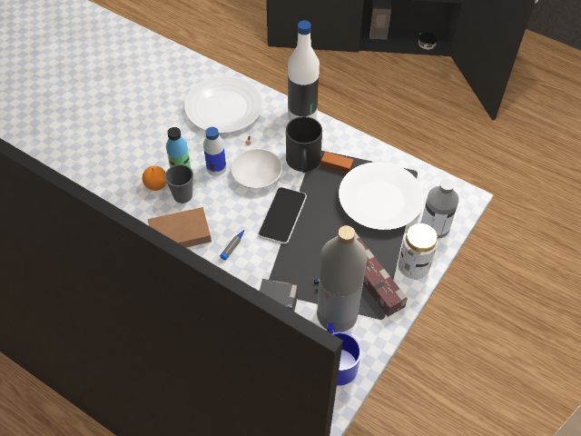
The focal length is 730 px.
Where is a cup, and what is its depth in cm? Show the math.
Location: (180, 183)
Opposite edges: (179, 164), (179, 202)
Apparent size = 202 − 164 = 38 px
Physical size ≈ 8.8 cm
Distance = focal length × physical size / apparent size = 730 × 8.8 / 38 = 169.1 cm
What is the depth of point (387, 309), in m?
1.56
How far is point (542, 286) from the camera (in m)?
2.71
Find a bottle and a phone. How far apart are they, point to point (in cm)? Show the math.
Bottle: pixel (177, 148), depth ≈ 169.2 cm
Phone: pixel (282, 215), depth ≈ 171.8 cm
Gap in the image plane ≈ 28.8 cm
Depth gap = 171.8 − 169.2 = 2.6 cm
Straight-line distance = √(gap in the image plane² + depth gap²) = √(28.8² + 2.6²) = 28.9 cm
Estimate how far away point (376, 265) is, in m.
1.60
